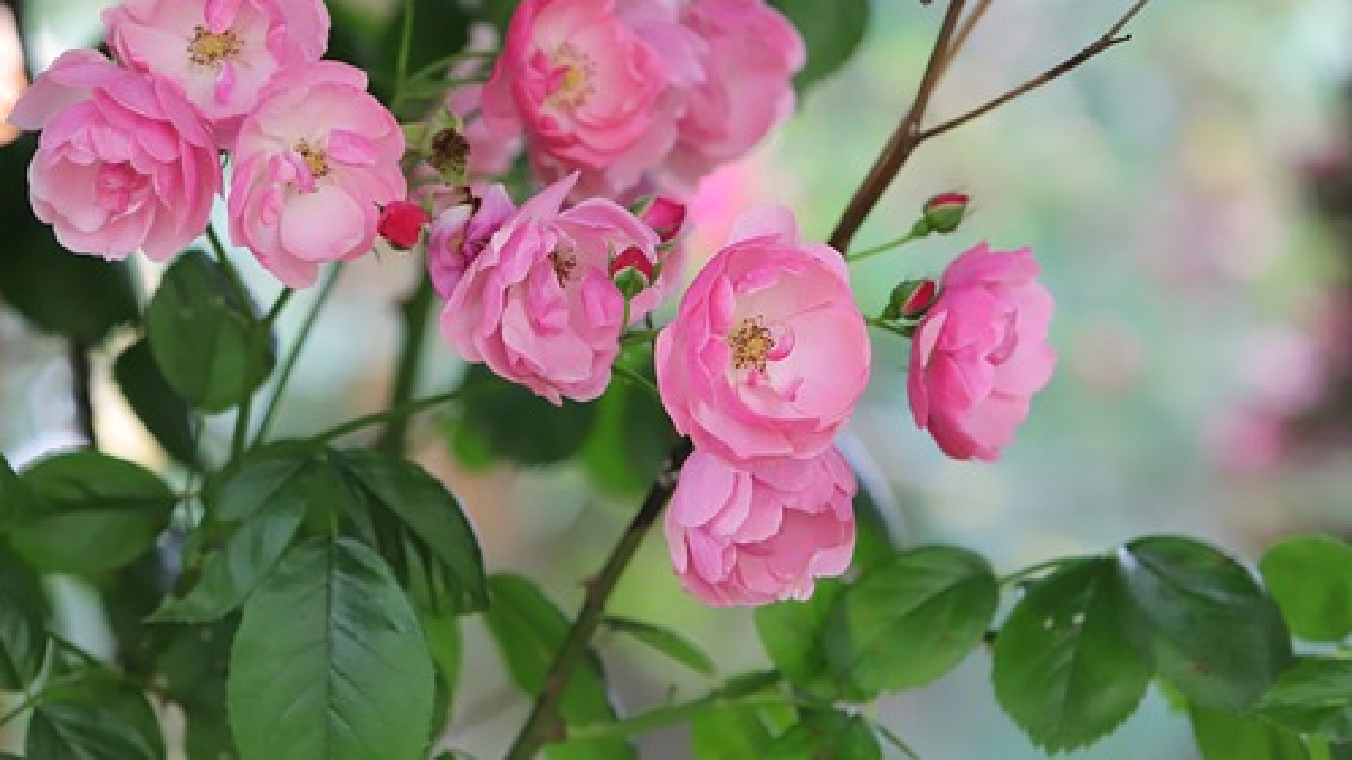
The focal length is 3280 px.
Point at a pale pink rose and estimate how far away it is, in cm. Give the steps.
Position in the image: (764, 346)
Edge pixels: (739, 462), (788, 210)
Apparent size = √((788 − 739)² + (462 − 210)²) = 257 px
Actual size ≈ 5.4 cm
Depth = focal length × actual size ÷ apparent size = 3280 × 5.4 ÷ 257 = 68.9 cm
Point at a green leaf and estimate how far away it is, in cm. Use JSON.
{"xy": [329, 682], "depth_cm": 71.9}
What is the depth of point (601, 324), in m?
0.695
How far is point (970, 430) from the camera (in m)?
0.722
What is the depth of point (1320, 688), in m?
0.744
